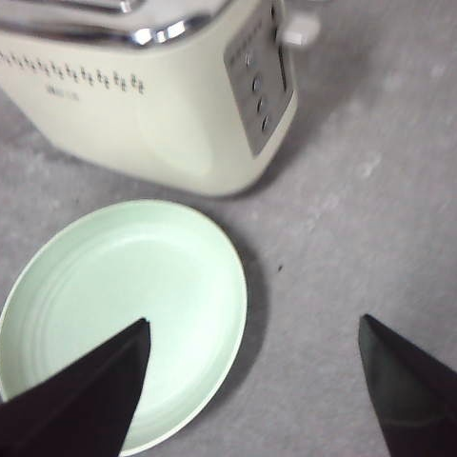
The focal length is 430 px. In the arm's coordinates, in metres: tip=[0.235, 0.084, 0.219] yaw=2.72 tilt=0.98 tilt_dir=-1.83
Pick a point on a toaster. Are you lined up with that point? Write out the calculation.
Toaster: at (167, 92)
Going straight down, the gripper lands at: (322, 436)
Error right in the image ≈ -0.068 m
Error up in the image ≈ 0.173 m
Image right, in the arm's axes = (cos(yaw), sin(yaw)) = (cos(2.72), sin(2.72)) = (-0.912, 0.409)
Image up, in the arm's axes = (-sin(yaw), cos(yaw)) = (-0.409, -0.912)
Move = error right * image right + error up * image up = -0.068 * (-0.912, 0.409) + 0.173 * (-0.409, -0.912) = (-0.009, -0.186) m
New position = tip + move = (0.235, 0.084) + (-0.009, -0.186) = (0.226, -0.102) m
Distance to move = sqrt((-0.009)^2 + (-0.186)^2) = 0.186 m
Lined up (within 0.02 m)? 0.186 >= 0.02, so no
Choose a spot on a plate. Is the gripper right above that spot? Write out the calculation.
Plate: at (154, 261)
Going straight down, the gripper lands at: (322, 436)
Error right in the image ≈ -0.131 m
Error up in the image ≈ 0.136 m
Image right, in the arm's axes = (cos(yaw), sin(yaw)) = (cos(2.72), sin(2.72)) = (-0.912, 0.409)
Image up, in the arm's axes = (-sin(yaw), cos(yaw)) = (-0.409, -0.912)
Move = error right * image right + error up * image up = -0.131 * (-0.912, 0.409) + 0.136 * (-0.409, -0.912) = (0.064, -0.178) m
New position = tip + move = (0.235, 0.084) + (0.064, -0.178) = (0.299, -0.094) m
Distance to move = sqrt(0.064^2 + (-0.178)^2) = 0.189 m
Lined up (within 0.02 m)? 0.189 >= 0.02, so no
